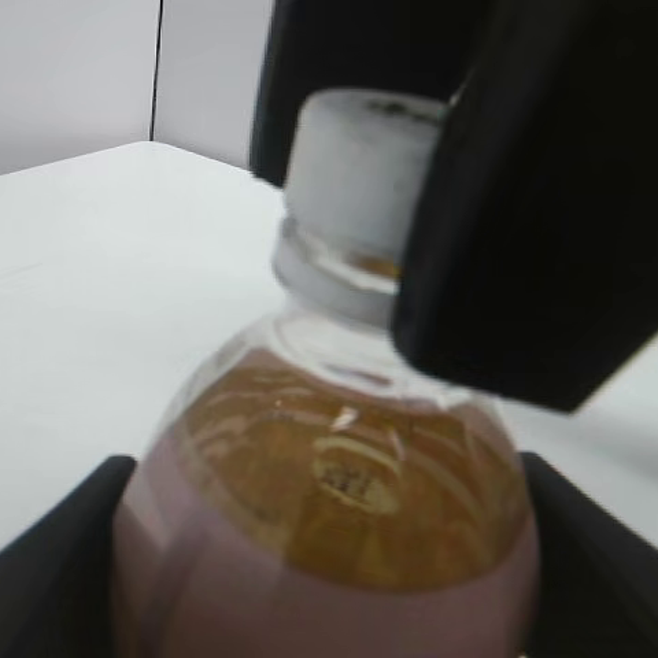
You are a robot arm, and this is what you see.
### The bottle at x=325, y=503 closer than 8.1 cm to the fingertips?
A) No
B) Yes
B)

